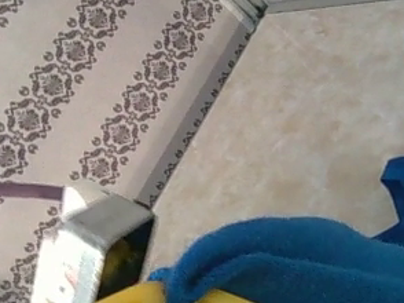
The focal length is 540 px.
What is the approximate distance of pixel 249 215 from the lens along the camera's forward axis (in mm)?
639

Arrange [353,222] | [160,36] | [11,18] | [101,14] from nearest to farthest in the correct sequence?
[353,222]
[11,18]
[101,14]
[160,36]

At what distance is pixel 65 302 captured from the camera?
228 millimetres

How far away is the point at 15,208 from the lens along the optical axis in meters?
0.75

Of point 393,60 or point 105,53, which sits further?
point 105,53

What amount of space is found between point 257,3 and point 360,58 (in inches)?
11.81

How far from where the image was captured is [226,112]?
2.576 ft

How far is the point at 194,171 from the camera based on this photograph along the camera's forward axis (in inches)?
30.04

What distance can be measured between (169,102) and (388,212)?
437mm

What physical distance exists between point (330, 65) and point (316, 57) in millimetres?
33

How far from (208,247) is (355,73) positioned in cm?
58.7

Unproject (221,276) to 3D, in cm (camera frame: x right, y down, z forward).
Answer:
(0.3, 1.9, 8.7)

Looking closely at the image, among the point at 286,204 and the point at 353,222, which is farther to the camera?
the point at 286,204

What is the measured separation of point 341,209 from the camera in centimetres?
55.2

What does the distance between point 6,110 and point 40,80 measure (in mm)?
64

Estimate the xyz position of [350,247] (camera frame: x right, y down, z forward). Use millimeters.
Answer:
(27, 17, 102)

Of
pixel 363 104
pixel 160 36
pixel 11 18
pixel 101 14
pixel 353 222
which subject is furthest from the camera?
pixel 160 36

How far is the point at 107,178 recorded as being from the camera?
0.82 meters

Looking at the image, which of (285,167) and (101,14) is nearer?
(285,167)

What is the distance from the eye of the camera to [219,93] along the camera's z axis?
84.6cm

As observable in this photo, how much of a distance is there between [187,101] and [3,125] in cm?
29.9

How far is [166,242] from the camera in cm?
72.0

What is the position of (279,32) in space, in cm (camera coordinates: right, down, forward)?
(11.4, -17.6, 79.6)
